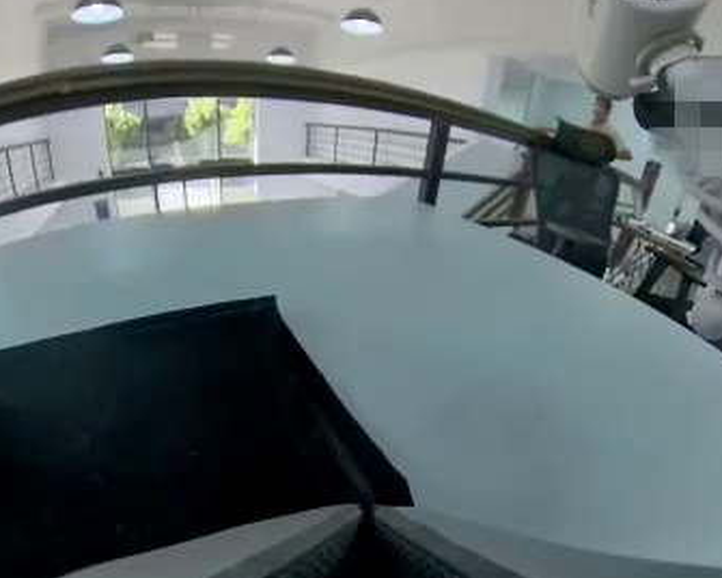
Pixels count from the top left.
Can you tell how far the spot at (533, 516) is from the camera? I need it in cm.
The camera is 11.9 cm from the spot at (533, 516).
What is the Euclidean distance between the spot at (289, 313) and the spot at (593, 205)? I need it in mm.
Around 1624 mm.
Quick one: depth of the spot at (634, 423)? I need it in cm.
Somewhere near 17.6 cm.
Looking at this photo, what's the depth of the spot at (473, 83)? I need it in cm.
I'd estimate 440.2 cm.
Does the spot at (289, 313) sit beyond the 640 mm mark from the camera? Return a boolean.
false
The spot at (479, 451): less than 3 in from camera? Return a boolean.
false
